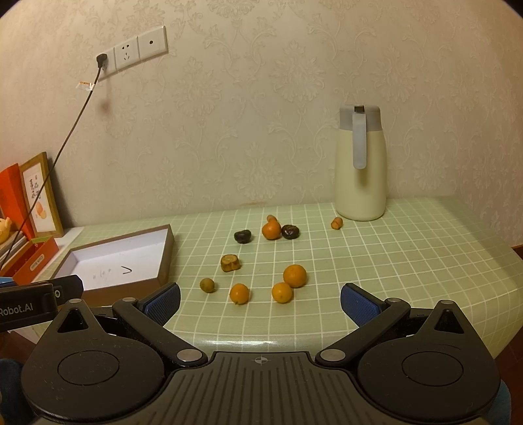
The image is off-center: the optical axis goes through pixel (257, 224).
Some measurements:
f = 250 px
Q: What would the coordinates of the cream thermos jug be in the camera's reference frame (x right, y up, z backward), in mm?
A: (213, 114, -483)
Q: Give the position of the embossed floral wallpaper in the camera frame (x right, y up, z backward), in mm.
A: (-78, 266, -588)
